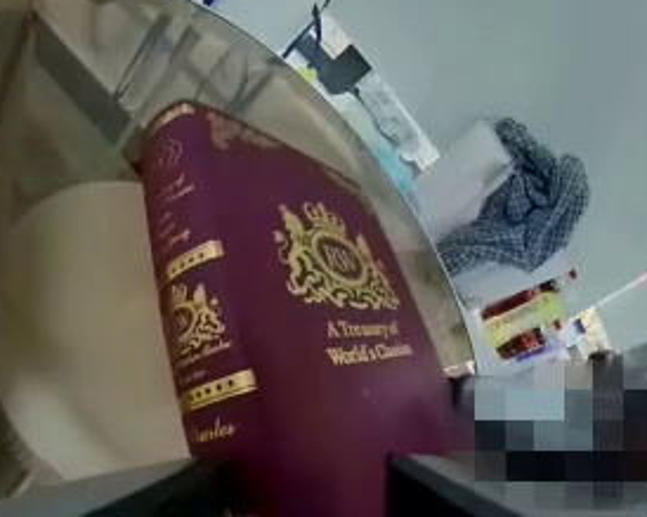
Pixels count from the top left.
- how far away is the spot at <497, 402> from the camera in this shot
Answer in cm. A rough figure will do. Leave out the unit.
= 18
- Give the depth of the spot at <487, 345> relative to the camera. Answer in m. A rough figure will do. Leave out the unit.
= 0.81
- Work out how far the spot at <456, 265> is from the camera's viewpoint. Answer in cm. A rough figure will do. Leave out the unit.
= 68
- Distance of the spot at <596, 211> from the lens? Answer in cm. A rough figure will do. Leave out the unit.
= 73
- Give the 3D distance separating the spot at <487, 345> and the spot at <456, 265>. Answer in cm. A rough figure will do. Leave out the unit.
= 28
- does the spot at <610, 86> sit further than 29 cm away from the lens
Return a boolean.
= true
